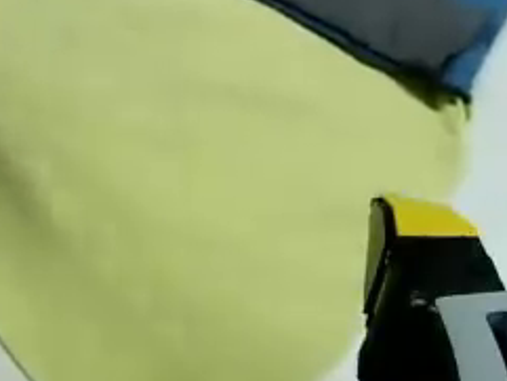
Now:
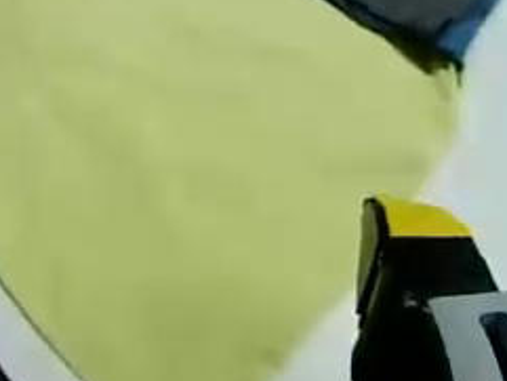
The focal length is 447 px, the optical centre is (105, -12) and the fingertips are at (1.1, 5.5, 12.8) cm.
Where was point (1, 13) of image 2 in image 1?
out of view
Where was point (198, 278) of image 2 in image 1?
[199, 335]
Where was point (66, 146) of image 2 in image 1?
[62, 204]
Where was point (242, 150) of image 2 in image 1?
[243, 203]
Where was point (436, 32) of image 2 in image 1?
[441, 66]
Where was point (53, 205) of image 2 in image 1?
[49, 264]
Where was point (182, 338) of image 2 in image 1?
out of view
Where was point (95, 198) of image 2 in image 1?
[93, 257]
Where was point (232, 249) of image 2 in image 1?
[233, 305]
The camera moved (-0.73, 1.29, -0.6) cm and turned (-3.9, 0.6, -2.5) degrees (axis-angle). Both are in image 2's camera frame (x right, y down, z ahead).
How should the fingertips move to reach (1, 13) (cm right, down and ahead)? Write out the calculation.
Same point in image 1: out of view, so can't triangulate
Depth by eye ≈ 28.8 cm
Right of the camera ≈ -6.9 cm
Down from the camera ≈ 1.7 cm
Offset = (right, down, depth) - fingertips = (-6.9, 1.7, 28.8) - (1.1, 5.5, 12.8) = (-8.0, -3.8, 16.0) cm
Between the fingers? no
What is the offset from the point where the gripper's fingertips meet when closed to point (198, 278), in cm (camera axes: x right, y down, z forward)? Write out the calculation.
Same point in image 1: (199, 335)
Lens distortion: too large to triangulate
Depth by eye ≈ 14.9 cm
Right of the camera ≈ 3.7 cm
Down from the camera ≈ 11.6 cm
Offset = (right, down, depth) - fingertips = (3.7, 11.6, 14.9) - (1.1, 5.5, 12.8) = (2.6, 6.1, 2.1) cm
Between the fingers? no
